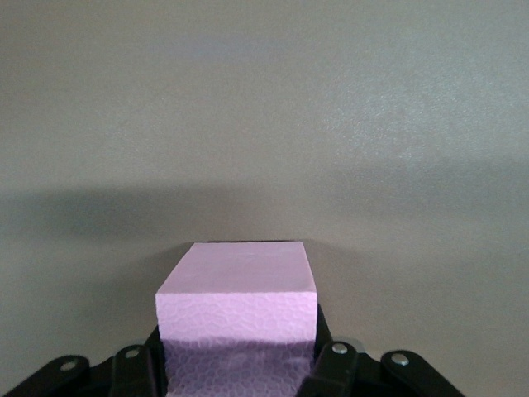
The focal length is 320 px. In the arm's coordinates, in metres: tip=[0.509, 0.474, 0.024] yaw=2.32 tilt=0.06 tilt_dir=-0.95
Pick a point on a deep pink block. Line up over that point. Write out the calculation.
Deep pink block: pixel (237, 302)
Where the gripper would land: (245, 316)
Error right in the image ≈ 0.003 m
Error up in the image ≈ 0.028 m
Image right, in the arm's axes = (cos(yaw), sin(yaw)) = (cos(2.32), sin(2.32)) = (-0.681, 0.732)
Image up, in the arm's axes = (-sin(yaw), cos(yaw)) = (-0.732, -0.681)
Move = error right × image right + error up × image up = 0.003 × (-0.681, 0.732) + 0.028 × (-0.732, -0.681) = (-0.023, -0.017) m
Target = tip + move = (0.509, 0.474) + (-0.023, -0.017) = (0.486, 0.457) m
Length of the move = √((-0.023)² + (-0.017)²) = 0.029 m
Lined up already (within 0.02 m)? 0.029 ≥ 0.02, so no
